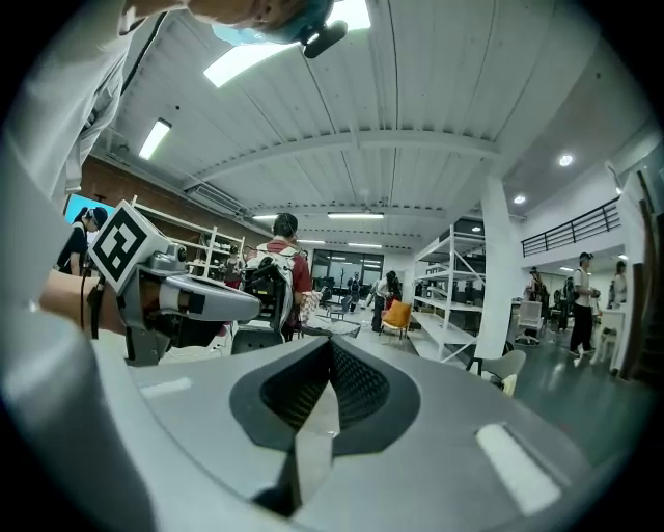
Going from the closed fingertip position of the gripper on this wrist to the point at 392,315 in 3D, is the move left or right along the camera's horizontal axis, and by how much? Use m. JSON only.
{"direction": "right", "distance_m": 1.174}

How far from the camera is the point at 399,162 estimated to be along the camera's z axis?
1972 mm

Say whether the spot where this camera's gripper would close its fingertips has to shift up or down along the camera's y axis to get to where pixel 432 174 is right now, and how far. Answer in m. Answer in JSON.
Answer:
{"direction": "up", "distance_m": 1.378}

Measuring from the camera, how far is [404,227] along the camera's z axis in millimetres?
4272

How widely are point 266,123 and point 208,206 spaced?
10.969 ft

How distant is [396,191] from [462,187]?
1174 mm

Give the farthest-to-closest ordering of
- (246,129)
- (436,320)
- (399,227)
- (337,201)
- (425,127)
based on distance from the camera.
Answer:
(399,227) > (337,201) > (436,320) > (246,129) > (425,127)

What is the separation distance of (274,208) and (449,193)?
4100mm

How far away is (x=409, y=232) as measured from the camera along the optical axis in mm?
4573

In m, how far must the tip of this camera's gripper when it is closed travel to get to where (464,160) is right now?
2.694

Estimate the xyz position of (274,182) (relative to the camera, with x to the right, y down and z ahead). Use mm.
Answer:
(-1183, -1576, 2911)

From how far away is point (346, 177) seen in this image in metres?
2.571

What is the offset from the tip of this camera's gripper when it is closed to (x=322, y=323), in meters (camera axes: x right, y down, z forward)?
(-0.111, 0.686, 1.625)

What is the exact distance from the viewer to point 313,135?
1725 mm

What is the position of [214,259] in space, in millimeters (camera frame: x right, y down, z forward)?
(-3053, -8, 3498)

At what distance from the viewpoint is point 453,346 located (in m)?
2.218

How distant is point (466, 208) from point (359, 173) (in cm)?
196.9

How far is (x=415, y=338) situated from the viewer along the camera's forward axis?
3002 millimetres

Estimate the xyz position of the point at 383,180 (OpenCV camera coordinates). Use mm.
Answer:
(874, -1360, 2457)

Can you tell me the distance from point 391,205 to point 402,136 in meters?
1.925

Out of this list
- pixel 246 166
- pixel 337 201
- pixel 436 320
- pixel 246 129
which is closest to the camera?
pixel 246 129

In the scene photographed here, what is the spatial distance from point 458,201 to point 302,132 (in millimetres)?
2841

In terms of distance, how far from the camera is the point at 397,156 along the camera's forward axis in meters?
1.865

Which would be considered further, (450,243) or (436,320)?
(436,320)

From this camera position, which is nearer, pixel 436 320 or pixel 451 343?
pixel 451 343

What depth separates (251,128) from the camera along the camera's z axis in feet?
5.228
